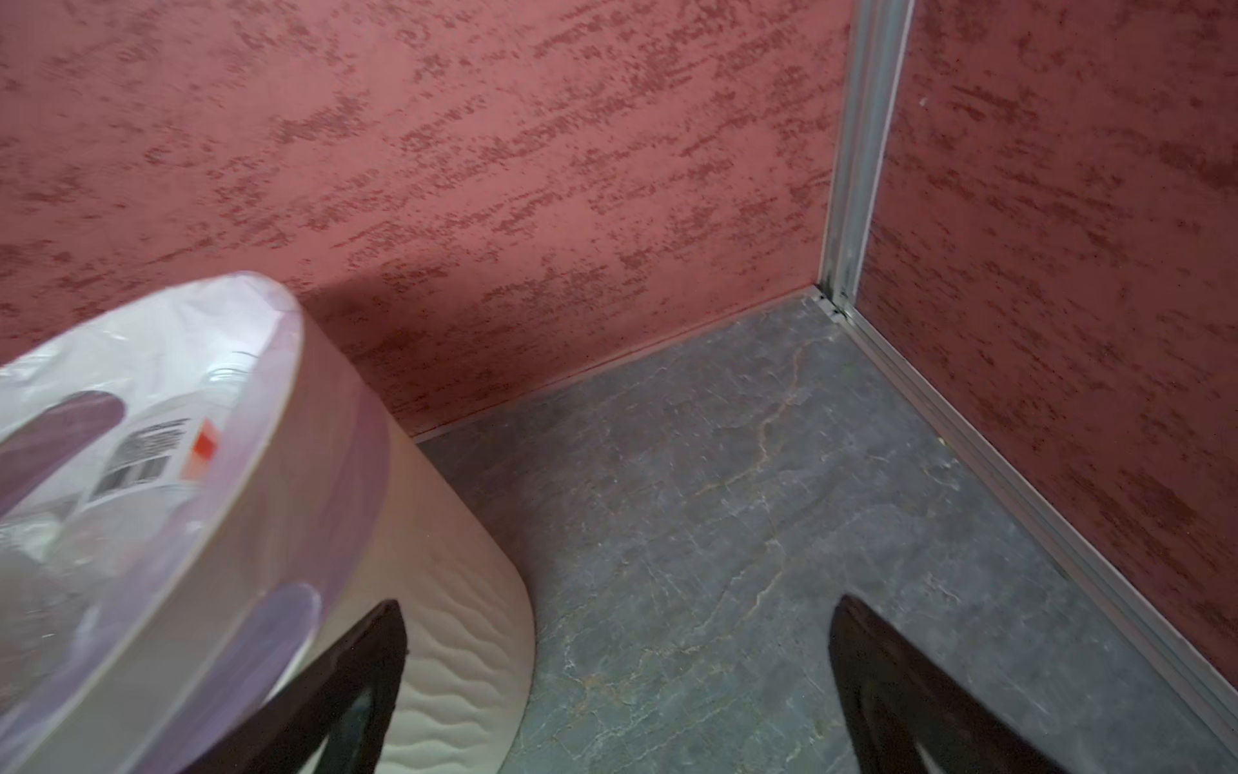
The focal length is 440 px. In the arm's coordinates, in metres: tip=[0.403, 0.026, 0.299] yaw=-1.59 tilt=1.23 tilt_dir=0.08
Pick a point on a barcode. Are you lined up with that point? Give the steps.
Barcode: at (144, 471)
Spot straight below the gripper: (723, 747)
Error right in the picture ≈ -0.213 m
Error up in the picture ≈ 0.076 m
Picture right, in the arm's axes = (cos(yaw), sin(yaw)) = (cos(-1.59), sin(-1.59)) = (-0.019, -1.000)
Picture up, in the arm's axes = (-sin(yaw), cos(yaw)) = (1.000, -0.019)
Move = error right × picture right + error up × picture up = -0.213 × (-0.019, -1.000) + 0.076 × (1.000, -0.019) = (0.080, 0.212) m
Goal = tip + move = (0.403, 0.026) + (0.080, 0.212) = (0.483, 0.238) m
Length of the move = √(0.080² + 0.212²) = 0.227 m
Lined up (within 0.02 m)? 0.227 ≥ 0.02, so no
